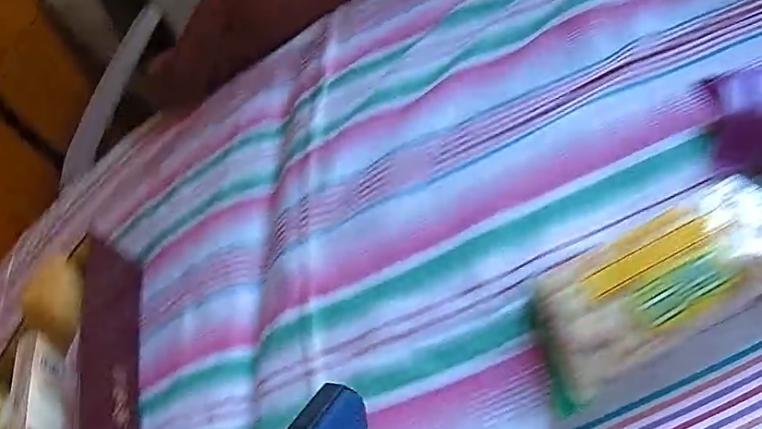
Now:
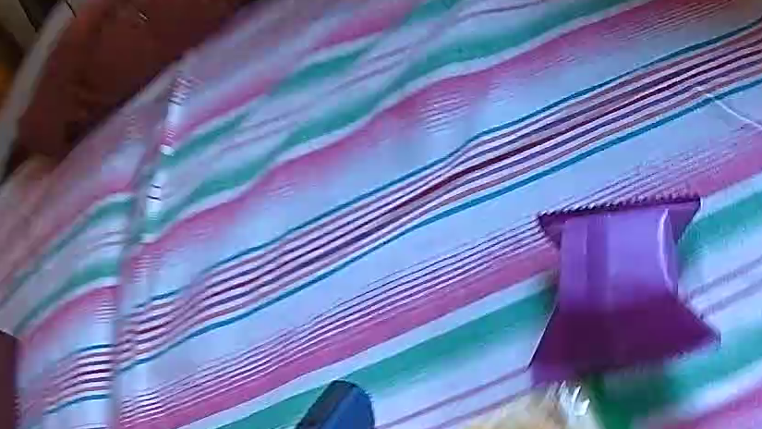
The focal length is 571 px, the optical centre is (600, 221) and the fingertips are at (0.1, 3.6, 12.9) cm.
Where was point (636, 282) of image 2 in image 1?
out of view
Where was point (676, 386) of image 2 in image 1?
out of view
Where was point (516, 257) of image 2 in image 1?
[679, 114]
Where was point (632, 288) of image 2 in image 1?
out of view
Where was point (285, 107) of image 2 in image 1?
[453, 35]
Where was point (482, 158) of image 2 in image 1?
[640, 55]
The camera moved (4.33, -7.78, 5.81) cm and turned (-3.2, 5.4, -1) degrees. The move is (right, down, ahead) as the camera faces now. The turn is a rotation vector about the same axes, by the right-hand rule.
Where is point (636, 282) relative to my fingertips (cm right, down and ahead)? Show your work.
Match in image 1: out of view, so can't triangulate
Depth ≈ 16.4 cm
Right of the camera = (x − centre x) × depth / focal length = (636 − 600) × 16.4 / 571 = 1.0 cm
Down from the camera = (y − centre y) × depth / focal length = (282 − 221) × 16.4 / 571 = 1.8 cm
Offset = (right, down, depth) − fingertips = (1.0, 1.8, 16.4) − (0.1, 3.6, 12.9) = (0.9, -1.8, 3.5) cm
Between the fingers? no
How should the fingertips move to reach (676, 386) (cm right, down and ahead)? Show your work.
Match in image 1: out of view, so can't triangulate
Depth ≈ 17.5 cm
Right of the camera ≈ 2.4 cm
Down from the camera ≈ 5.2 cm
Offset = (right, down, depth) − fingertips = (2.4, 5.2, 17.5) − (0.1, 3.6, 12.9) = (2.3, 1.6, 4.6) cm
Between the fingers? no
